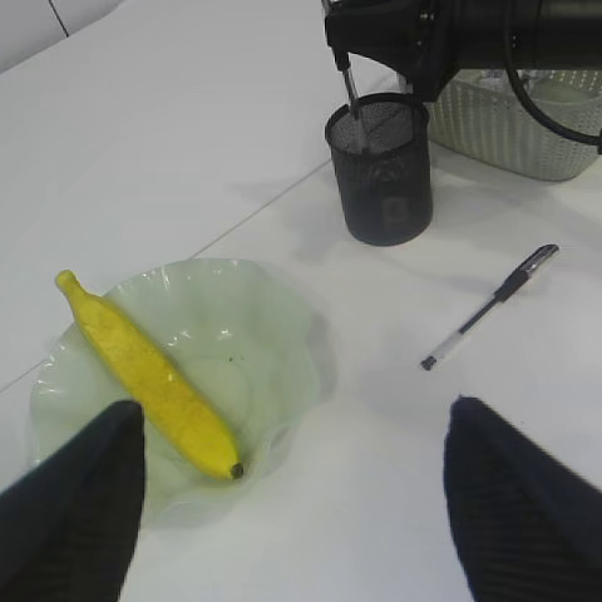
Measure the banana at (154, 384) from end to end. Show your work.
True size ≈ 19.7 cm
Edge pixels: (56, 278), (238, 476)
Size in pixels = √((238 - 56)² + (476 - 278)²) = 269 px
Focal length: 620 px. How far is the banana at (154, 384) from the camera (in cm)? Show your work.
Distance = focal length · true size / size in pixels = 620 · 19.7 / 269 = 45.4 cm
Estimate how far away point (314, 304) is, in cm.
53.1
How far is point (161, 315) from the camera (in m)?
0.519
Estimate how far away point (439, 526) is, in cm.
39.1
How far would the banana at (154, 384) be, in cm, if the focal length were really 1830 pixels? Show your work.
Distance = focal length · true size / size in pixels = 1830 · 19.7 / 269 = 134.0 cm
